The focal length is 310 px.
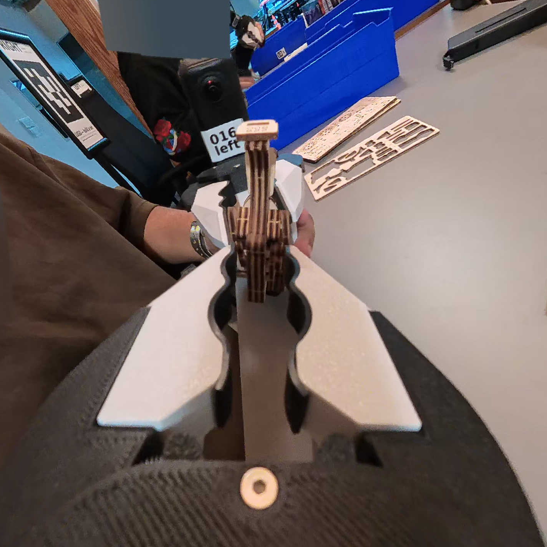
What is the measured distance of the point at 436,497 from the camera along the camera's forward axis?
0.050m

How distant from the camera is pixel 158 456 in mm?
64

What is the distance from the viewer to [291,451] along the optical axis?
210 millimetres

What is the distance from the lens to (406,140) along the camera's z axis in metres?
0.405

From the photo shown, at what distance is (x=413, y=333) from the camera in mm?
224

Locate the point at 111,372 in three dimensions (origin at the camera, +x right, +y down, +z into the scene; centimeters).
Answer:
(-3.9, 2.4, 7.2)

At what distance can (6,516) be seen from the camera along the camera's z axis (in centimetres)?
4.8

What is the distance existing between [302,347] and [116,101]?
566.6 cm

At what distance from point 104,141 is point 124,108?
4.401m

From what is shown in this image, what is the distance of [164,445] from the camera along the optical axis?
63mm

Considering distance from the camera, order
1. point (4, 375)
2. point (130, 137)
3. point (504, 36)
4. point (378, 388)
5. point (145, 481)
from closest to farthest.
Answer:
point (145, 481)
point (378, 388)
point (4, 375)
point (504, 36)
point (130, 137)

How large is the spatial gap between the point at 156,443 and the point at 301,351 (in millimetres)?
39

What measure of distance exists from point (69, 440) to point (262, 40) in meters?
1.461

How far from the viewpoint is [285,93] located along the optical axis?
0.563 m

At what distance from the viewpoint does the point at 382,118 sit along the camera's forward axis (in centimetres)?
49.4

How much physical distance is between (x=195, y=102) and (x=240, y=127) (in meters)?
0.150

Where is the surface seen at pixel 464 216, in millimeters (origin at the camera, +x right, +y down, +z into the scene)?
(164, -49, 274)

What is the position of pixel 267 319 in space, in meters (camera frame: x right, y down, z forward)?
(-0.007, 0.046, 0.311)

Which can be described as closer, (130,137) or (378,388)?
(378,388)

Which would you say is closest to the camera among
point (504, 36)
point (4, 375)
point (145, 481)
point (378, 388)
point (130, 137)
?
point (145, 481)

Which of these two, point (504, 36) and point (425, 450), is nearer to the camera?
point (425, 450)

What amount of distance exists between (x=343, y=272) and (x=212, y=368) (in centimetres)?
24.4
